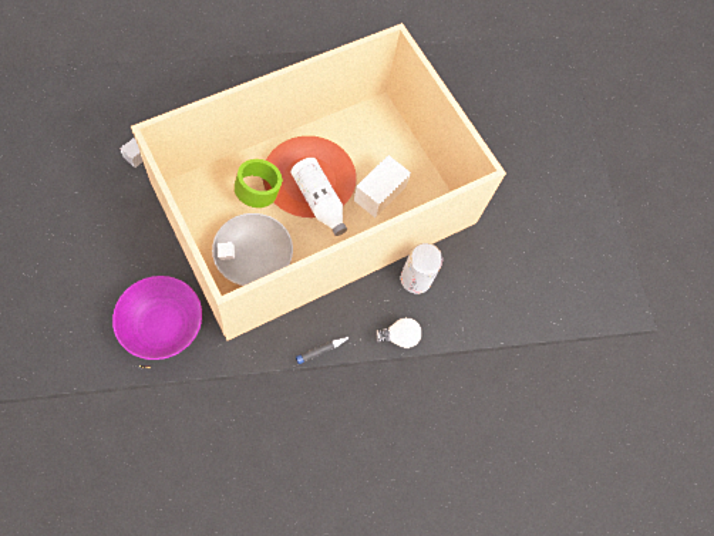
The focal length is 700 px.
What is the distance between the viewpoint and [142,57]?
8.754ft

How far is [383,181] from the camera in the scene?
1.49 meters

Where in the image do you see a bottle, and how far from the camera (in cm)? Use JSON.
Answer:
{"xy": [319, 195], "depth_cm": 144.3}

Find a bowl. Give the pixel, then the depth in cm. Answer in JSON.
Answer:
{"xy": [157, 317], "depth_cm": 139.4}

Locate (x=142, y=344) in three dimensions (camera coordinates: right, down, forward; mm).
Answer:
(-422, 151, 1363)

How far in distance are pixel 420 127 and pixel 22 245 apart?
0.89 metres

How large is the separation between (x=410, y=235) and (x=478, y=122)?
42.3cm

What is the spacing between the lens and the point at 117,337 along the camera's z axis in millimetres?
1323

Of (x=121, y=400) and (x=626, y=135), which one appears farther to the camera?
(x=626, y=135)

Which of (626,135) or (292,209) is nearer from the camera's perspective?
(292,209)

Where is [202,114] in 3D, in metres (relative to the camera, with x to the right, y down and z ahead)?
(-0.306, -0.304, 1.367)

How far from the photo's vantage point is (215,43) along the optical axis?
272.7cm

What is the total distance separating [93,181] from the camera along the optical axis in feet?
4.91

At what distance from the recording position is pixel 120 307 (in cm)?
135.5

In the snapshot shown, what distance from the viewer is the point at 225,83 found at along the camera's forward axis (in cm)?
162.5

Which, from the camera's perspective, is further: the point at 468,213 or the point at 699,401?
the point at 699,401

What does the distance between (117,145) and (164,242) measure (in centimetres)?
26.4

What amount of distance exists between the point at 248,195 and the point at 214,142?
0.15m

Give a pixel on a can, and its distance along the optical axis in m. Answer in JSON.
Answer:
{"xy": [421, 268], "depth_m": 1.364}

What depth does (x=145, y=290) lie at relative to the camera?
1388mm
